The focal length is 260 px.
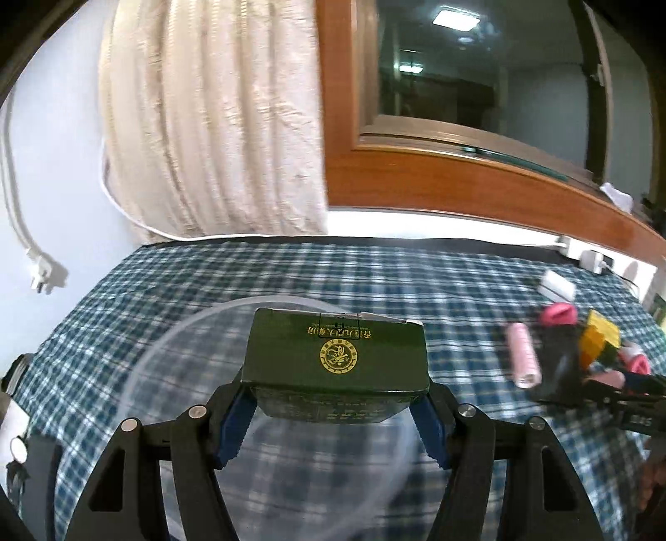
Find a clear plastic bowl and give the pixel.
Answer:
(166,332)

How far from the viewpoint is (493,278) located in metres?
0.337

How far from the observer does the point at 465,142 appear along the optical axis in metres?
0.400

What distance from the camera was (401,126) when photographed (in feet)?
1.391

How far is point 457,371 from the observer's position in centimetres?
20.7

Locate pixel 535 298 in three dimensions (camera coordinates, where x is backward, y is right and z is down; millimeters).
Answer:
(-293, 296, 8)

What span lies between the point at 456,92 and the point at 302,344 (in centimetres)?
61.2

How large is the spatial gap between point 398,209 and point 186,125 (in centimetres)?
38.9

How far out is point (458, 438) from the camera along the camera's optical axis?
6.6 centimetres

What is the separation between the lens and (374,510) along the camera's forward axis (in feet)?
0.383

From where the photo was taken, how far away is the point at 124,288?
32.2 cm

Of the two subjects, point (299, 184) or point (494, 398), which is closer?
point (494, 398)

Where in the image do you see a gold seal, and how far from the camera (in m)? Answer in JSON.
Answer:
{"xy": [336, 353], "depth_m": 0.087}

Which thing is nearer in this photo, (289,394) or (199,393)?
(289,394)

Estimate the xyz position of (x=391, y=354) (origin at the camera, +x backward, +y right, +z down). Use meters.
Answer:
(-0.088, 0.020, 0.022)

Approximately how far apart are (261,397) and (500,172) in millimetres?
482

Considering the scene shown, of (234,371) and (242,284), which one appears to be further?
(242,284)

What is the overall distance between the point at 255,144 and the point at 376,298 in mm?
299

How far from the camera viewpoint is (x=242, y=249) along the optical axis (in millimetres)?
419
